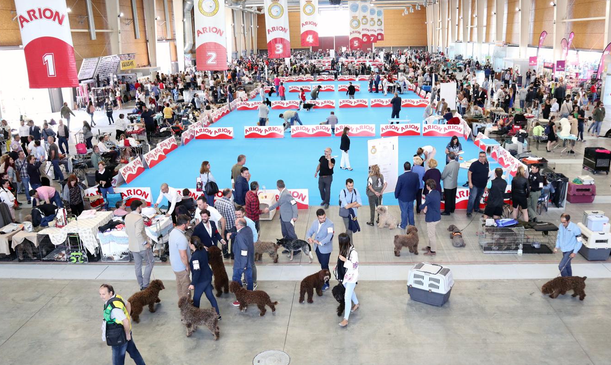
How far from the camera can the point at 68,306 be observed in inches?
310

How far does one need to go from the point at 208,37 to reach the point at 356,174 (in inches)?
281

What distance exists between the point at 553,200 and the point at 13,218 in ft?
39.4

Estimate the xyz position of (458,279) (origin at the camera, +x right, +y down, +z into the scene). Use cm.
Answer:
(255, 162, 820)

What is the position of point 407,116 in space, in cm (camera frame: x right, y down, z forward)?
(482, -309, 2331)

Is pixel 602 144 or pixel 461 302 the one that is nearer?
pixel 461 302

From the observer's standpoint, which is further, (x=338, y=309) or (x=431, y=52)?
(x=431, y=52)

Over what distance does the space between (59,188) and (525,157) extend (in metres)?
13.2

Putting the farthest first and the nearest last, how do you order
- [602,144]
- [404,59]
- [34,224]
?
[404,59], [602,144], [34,224]

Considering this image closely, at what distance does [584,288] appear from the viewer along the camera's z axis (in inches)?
297

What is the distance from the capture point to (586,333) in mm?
6578

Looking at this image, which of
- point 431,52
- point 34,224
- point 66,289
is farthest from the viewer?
point 431,52

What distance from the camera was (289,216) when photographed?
914cm

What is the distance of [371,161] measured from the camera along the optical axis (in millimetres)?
11730

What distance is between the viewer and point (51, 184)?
1465cm

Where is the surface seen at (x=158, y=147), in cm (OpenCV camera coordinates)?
(-516, -122, 1744)

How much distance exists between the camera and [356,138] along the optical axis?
64.6 ft

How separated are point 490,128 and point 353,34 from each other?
1985 centimetres

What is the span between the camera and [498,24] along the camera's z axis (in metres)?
45.2

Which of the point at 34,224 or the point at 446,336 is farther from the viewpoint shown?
the point at 34,224

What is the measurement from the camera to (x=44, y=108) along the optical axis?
28.5 m

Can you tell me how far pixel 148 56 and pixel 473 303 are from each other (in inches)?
1551

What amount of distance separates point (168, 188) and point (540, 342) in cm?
715
